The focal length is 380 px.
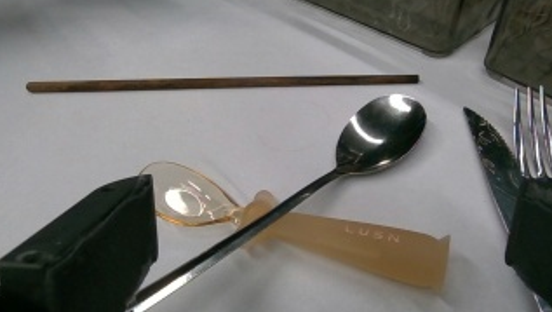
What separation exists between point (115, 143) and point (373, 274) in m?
0.152

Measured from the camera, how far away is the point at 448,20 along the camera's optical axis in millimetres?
203

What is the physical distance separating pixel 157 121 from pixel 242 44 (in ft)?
0.278

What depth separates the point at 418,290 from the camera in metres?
0.131

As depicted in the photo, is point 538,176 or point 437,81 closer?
point 538,176

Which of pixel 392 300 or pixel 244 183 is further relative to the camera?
pixel 244 183

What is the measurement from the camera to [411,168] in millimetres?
168

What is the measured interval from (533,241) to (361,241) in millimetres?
64

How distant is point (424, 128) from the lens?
17.4 centimetres

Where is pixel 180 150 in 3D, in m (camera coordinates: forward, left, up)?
(0.199, 0.049, 0.003)

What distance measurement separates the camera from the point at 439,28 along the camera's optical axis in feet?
0.685

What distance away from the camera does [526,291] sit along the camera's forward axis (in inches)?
4.90

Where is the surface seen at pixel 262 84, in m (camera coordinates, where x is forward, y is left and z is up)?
(0.226, 0.008, 0.042)

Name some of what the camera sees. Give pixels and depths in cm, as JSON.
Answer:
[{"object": "fork", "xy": [544, 138], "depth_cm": 16.5}, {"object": "knife", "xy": [488, 156], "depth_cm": 16.3}]

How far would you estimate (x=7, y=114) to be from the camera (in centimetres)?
24.8

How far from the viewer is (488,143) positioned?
0.168 metres

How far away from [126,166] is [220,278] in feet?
0.281

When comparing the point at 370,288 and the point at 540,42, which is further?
the point at 540,42
